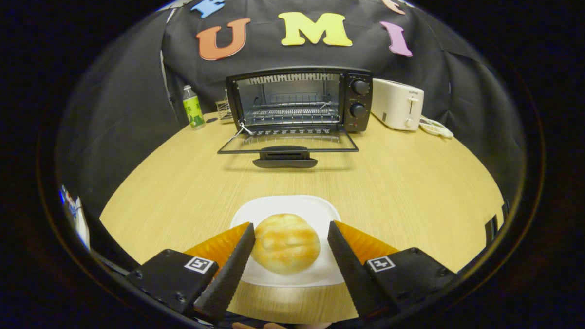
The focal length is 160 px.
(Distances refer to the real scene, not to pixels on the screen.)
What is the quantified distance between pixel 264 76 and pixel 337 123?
0.207 meters

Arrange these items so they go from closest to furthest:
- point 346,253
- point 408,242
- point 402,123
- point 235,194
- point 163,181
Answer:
point 346,253 < point 408,242 < point 235,194 < point 163,181 < point 402,123

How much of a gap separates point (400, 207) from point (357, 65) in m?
0.733

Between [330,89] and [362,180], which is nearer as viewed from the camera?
[362,180]

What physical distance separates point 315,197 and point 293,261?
0.108m

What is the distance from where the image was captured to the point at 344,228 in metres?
0.127

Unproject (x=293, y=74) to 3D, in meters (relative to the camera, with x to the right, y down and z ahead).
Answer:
(0.003, -0.218, 0.287)

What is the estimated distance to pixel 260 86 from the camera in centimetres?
48.2

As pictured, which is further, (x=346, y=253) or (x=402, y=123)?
(x=402, y=123)

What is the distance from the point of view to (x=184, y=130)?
54.1 cm

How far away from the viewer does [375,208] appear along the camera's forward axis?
19.7 centimetres

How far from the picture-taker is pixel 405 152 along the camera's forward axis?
0.308 metres

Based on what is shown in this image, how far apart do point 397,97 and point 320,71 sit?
0.238m

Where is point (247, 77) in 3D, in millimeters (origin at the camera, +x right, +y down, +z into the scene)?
(-97, -219, 290)

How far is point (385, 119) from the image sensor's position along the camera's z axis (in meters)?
0.410

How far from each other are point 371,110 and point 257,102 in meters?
0.406

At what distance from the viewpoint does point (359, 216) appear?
19.0cm

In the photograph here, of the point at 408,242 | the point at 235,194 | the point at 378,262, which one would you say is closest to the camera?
the point at 378,262

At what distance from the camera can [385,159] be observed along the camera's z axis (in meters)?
0.290

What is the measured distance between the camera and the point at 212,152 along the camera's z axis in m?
0.360

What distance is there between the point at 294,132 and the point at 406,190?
0.920ft

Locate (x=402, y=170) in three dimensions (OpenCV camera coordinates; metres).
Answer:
(0.213, 0.012, 0.257)
